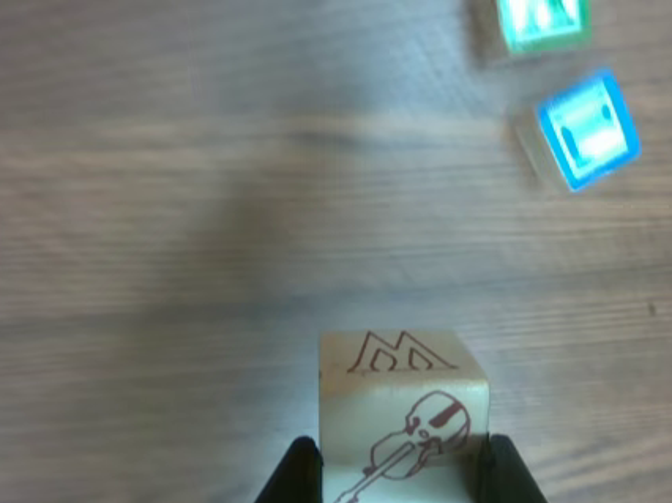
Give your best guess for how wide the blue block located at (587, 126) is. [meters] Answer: Approximately 0.030 m
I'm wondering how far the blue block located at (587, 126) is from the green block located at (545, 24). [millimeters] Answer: Approximately 38 mm
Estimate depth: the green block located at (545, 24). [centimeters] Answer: Approximately 17.0 cm
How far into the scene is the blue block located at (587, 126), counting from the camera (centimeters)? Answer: Approximately 18.1 cm
